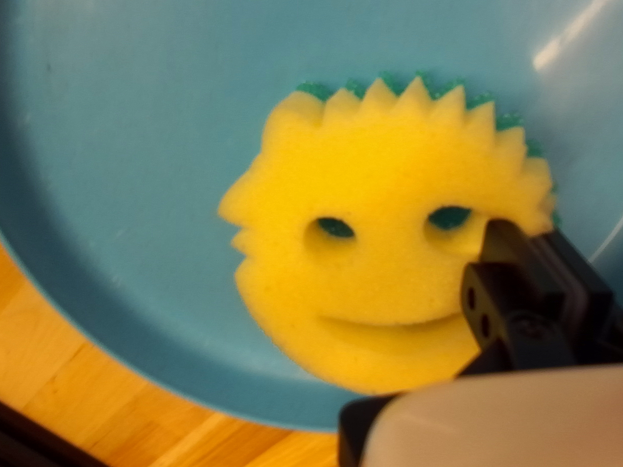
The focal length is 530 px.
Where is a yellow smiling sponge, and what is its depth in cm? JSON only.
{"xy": [387, 271], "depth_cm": 16.1}
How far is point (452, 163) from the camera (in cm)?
14.3
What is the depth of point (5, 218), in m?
0.189
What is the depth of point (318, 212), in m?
0.155
